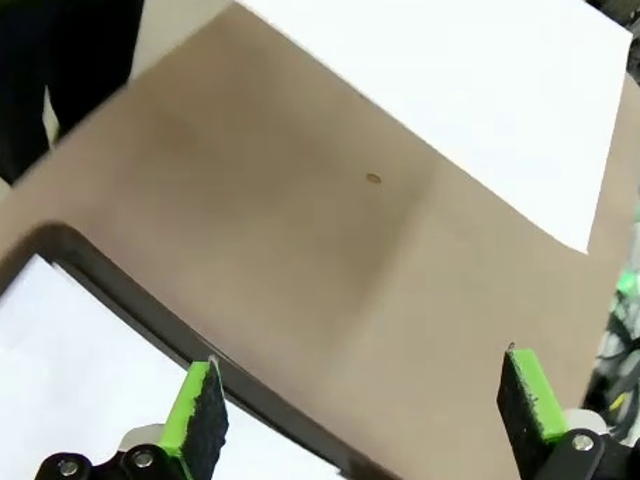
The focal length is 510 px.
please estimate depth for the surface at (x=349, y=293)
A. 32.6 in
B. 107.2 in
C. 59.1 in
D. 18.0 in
D
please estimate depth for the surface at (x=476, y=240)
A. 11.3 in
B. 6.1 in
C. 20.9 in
C
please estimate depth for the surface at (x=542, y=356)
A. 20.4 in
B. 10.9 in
A
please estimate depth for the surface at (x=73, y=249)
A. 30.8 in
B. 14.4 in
B
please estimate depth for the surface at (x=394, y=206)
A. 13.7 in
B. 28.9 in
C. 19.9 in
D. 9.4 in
C
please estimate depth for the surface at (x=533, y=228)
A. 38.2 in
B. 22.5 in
B
